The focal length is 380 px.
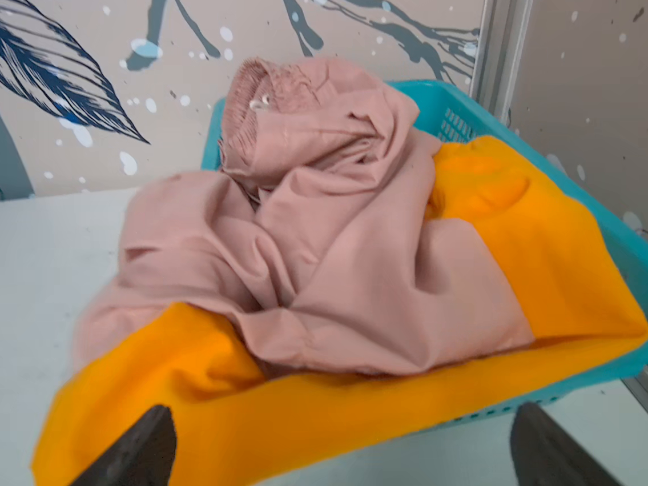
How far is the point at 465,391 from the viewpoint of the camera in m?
0.15

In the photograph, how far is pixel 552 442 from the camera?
3.14 inches

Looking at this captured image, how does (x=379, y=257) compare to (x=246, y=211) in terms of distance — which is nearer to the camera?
(x=379, y=257)

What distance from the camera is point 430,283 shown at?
0.19 m

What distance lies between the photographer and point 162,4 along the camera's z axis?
1.278 feet

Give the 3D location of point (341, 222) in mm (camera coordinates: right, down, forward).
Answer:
(10, -12, 223)

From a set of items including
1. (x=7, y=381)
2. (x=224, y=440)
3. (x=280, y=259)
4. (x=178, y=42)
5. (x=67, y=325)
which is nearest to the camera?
(x=224, y=440)

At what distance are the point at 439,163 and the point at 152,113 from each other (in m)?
0.35

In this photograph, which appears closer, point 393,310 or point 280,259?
point 393,310

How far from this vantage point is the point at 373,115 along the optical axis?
240 mm

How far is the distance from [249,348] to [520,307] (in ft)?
0.42

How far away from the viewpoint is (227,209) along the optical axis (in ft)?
0.75

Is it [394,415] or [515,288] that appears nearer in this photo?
[394,415]

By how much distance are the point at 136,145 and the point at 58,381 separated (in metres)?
0.27

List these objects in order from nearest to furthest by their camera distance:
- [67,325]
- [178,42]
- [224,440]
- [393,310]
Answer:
[224,440] < [393,310] < [67,325] < [178,42]

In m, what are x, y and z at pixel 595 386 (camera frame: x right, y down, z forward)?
(0.188, 0.092, 0.266)

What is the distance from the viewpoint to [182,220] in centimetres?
20.9

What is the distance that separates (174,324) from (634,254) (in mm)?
240

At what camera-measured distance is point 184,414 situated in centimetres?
13.6

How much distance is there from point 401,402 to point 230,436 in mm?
59

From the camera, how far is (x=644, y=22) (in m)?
0.26

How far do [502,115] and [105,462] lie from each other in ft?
1.67

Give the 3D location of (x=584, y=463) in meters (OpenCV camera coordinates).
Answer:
(0.049, 0.039, 0.074)
